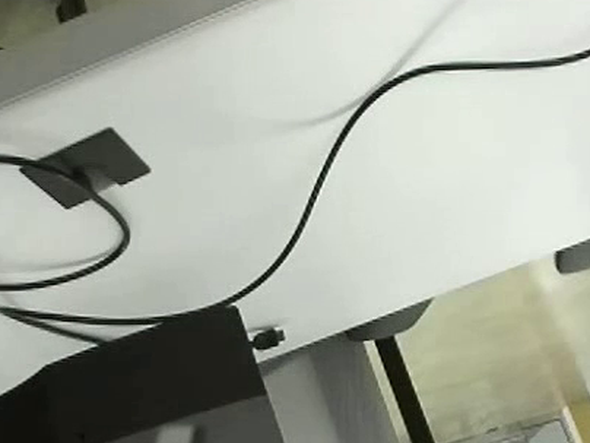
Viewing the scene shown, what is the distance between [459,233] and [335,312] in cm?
18.2

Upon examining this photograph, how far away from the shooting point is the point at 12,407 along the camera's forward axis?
769mm

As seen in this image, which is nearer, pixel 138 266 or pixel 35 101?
pixel 35 101

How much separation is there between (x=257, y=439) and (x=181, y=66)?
257 millimetres

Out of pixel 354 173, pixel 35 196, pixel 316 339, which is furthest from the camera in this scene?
pixel 316 339

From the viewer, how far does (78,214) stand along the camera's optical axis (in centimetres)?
86.7

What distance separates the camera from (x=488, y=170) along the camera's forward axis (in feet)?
3.426

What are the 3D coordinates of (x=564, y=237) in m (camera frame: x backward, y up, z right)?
(-1.271, -0.020, 0.318)

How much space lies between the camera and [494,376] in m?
4.031

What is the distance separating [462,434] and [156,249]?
13.108 ft

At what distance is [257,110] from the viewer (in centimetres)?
82.0

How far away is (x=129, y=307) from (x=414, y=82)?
375 mm

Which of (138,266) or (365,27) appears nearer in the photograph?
(365,27)

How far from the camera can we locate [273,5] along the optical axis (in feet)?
2.354

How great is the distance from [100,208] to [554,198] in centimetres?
51.9

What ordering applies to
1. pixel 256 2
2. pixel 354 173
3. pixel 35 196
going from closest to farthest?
pixel 256 2, pixel 35 196, pixel 354 173

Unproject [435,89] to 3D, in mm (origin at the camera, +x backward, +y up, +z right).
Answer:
(-879, 104, 113)

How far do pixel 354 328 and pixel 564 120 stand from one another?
460mm

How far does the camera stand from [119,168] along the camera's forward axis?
824mm

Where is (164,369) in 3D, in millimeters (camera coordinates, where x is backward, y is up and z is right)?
(-761, -106, -94)

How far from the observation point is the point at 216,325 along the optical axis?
777mm

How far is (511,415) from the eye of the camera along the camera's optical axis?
470.9 cm
